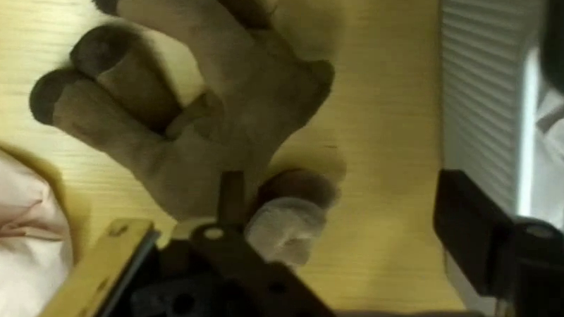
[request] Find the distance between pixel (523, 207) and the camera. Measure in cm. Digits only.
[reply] 21.6
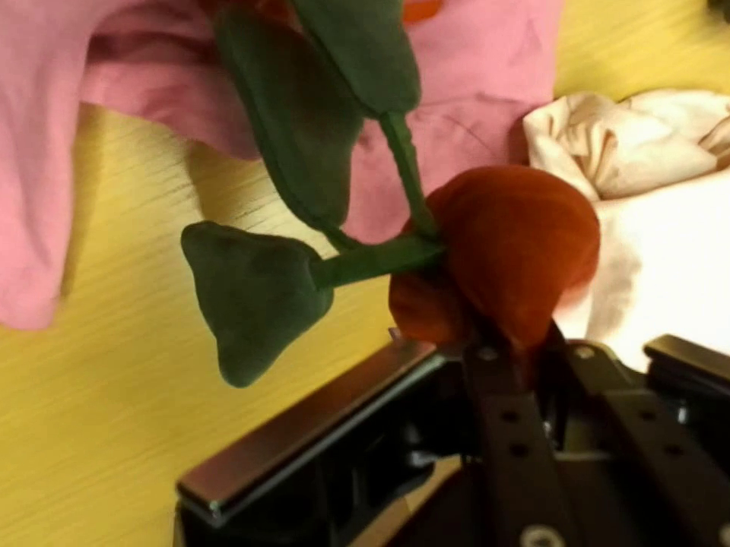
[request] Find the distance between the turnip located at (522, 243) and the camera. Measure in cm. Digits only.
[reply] 14.1
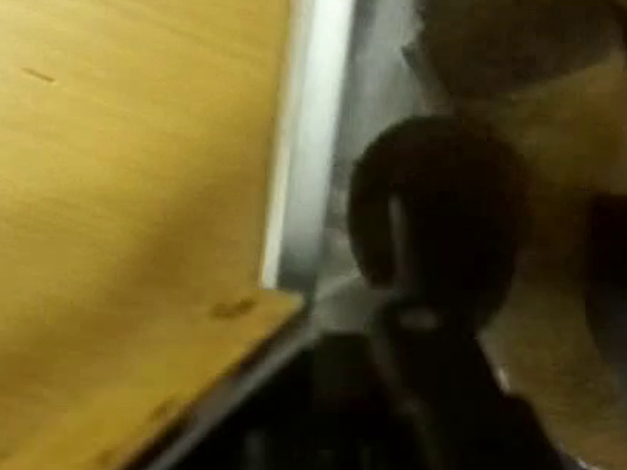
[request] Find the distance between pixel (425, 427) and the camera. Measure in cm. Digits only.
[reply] 10.2
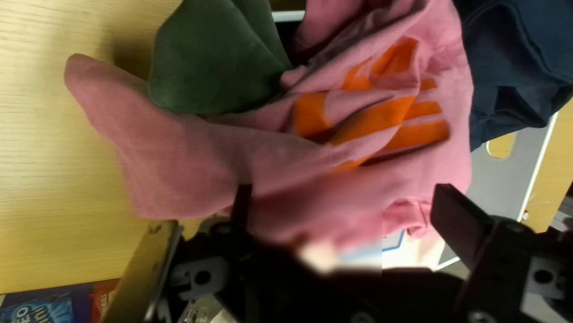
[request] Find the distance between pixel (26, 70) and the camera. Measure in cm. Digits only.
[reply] 28.5
